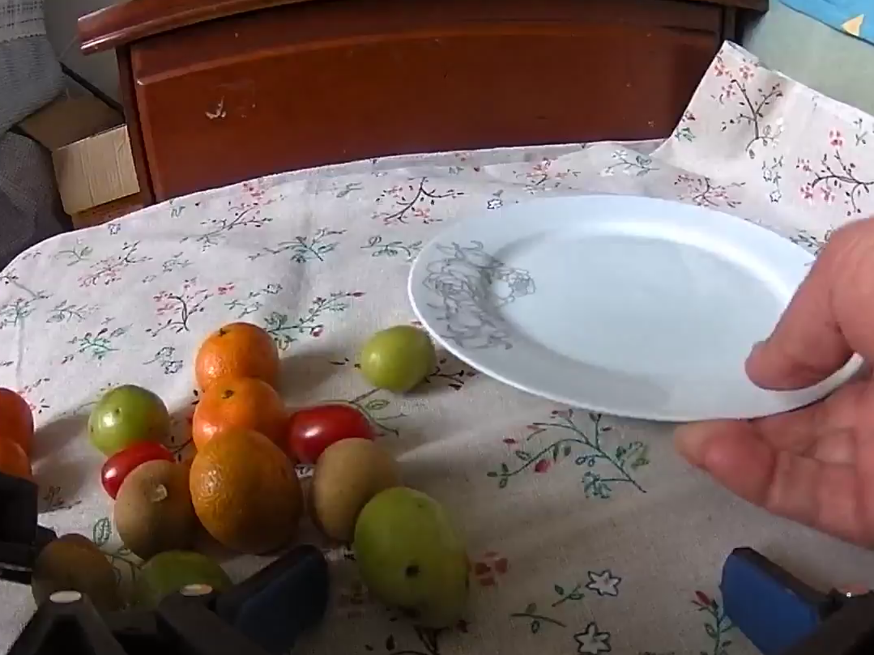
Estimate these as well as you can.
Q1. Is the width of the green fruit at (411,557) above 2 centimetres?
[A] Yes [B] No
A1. [A]

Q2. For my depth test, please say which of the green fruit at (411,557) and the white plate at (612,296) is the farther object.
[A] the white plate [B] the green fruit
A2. [A]

